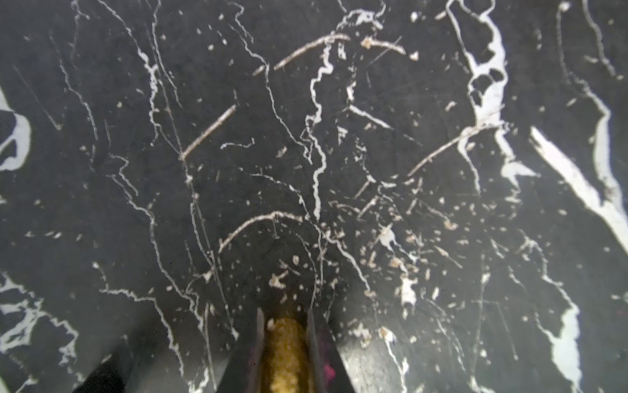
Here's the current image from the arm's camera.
**If you stretched a string from the spot at (536, 270) straight to the domed gold cap at (284, 356), how long would it be?
[A] 50 mm
[B] 25 mm
[C] 103 mm**
[C]

**distance camera the domed gold cap at (284, 356)
[A] 42 mm
[B] 21 mm
[C] 177 mm
[D] 86 mm**
[D]

**What is the distance between the camera and the spot at (38, 77)?
[A] 136 mm
[B] 222 mm
[C] 84 mm**
[C]

**Find the depth of the spot at (239, 389).
[A] 62 mm
[B] 138 mm
[C] 92 mm**
[A]

**what depth is the spot at (394, 361) at
[A] 159 mm
[B] 108 mm
[C] 73 mm**
[B]

**the depth at the spot at (202, 38)?
[A] 90 mm
[B] 26 mm
[C] 48 mm**
[A]

**What's the distance from my viewpoint to the spot at (536, 270)?
[A] 112 mm
[B] 57 mm
[C] 221 mm**
[A]

